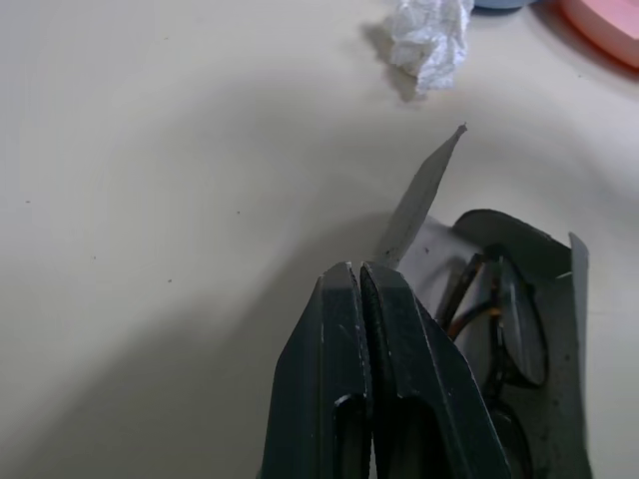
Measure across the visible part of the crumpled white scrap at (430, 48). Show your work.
True size ~ 4.5 cm
Edges: (390, 48), (465, 48)
Apparent size = 465 - 390 = 75 px
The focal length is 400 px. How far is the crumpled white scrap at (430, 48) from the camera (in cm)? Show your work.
Depth = focal length * true size / apparent size = 400 * 4.5 / 75 = 24.0 cm
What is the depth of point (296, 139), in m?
0.194
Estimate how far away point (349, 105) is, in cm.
21.9
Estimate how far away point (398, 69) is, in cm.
24.9
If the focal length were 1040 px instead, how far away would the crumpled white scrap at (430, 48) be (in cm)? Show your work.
Depth = focal length * true size / apparent size = 1040 * 4.5 / 75 = 62.4 cm
